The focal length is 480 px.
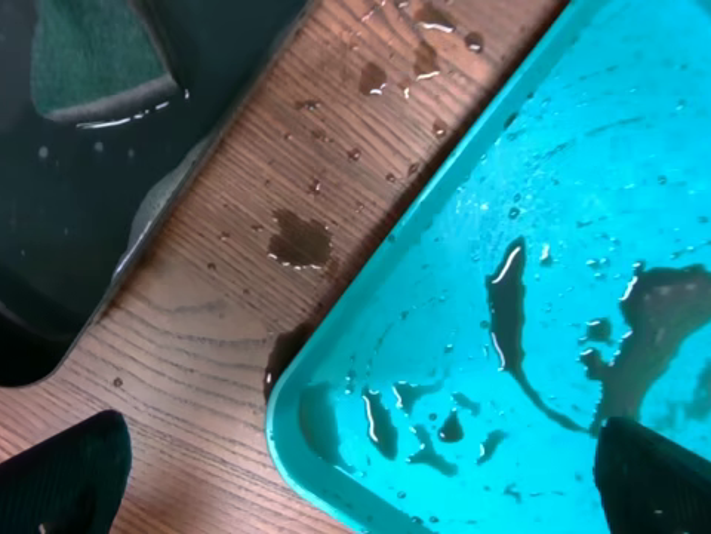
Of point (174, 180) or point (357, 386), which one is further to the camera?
point (357, 386)

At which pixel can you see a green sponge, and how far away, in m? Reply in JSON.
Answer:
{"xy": [95, 60], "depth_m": 0.190}

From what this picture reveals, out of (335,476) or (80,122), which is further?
(335,476)

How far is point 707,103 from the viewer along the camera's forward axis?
21.3cm

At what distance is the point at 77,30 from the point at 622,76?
23.2 centimetres

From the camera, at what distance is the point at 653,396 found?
0.24 meters

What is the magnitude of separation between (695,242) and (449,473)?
16.5 cm

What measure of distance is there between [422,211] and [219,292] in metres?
0.10

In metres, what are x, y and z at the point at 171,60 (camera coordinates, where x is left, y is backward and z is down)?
(0.077, -0.201, -0.086)

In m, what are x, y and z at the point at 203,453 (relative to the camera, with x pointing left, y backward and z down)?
(0.077, -0.243, 0.094)

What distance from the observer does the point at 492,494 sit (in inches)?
9.75

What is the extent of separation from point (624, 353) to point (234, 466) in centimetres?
20.3

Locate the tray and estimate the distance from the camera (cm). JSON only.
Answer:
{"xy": [399, 327], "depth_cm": 23.0}

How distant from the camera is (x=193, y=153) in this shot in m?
0.21

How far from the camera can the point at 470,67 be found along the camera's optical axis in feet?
0.70

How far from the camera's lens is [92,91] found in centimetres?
19.4

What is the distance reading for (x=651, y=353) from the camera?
234 mm

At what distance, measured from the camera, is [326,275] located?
22.8 centimetres

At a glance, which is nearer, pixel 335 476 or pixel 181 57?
pixel 181 57
